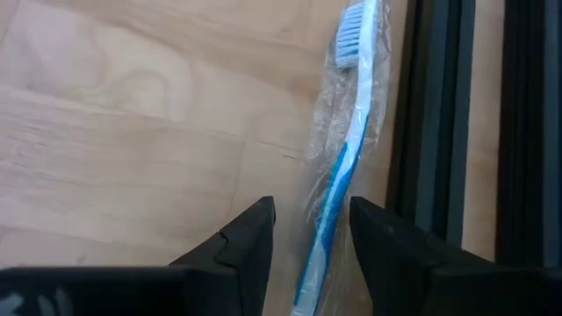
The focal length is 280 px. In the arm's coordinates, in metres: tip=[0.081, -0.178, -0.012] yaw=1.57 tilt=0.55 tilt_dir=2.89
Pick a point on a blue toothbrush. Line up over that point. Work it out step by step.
Blue toothbrush: at (345, 167)
Where the gripper would land: (309, 207)
Error right in the image ~ 0.008 m
Error up in the image ~ 0.014 m
Image right, in the arm's axes = (cos(yaw), sin(yaw)) = (cos(1.57), sin(1.57)) = (0.001, 1.000)
Image up, in the arm's axes = (-sin(yaw), cos(yaw)) = (-1.000, 0.001)
Move = error right * image right + error up * image up = 0.008 * (0.001, 1.000) + 0.014 * (-1.000, 0.001) = (-0.014, 0.008) m
Goal = tip + move = (0.081, -0.178) + (-0.014, 0.008) = (0.067, -0.170) m
Length of the move = sqrt((-0.014)**2 + 0.008**2) = 0.016 m
Lined up before the move (within 0.02 m)? 0.016 < 0.02, so yes
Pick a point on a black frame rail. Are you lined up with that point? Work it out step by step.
Black frame rail: at (435, 123)
Where the gripper would land: (309, 207)
Error right in the image ~ 0.042 m
Error up in the image ~ 0.030 m
Image right, in the arm's axes = (cos(yaw), sin(yaw)) = (cos(1.57), sin(1.57)) = (0.001, 1.000)
Image up, in the arm's axes = (-sin(yaw), cos(yaw)) = (-1.000, 0.001)
Move = error right * image right + error up * image up = 0.042 * (0.001, 1.000) + 0.030 * (-1.000, 0.001) = (-0.030, 0.042) m
Goal = tip + move = (0.081, -0.178) + (-0.030, 0.042) = (0.051, -0.136) m
Length of the move = sqrt((-0.030)**2 + 0.042**2) = 0.052 m
Lined up (within 0.02 m)? 0.052 >= 0.02, so no
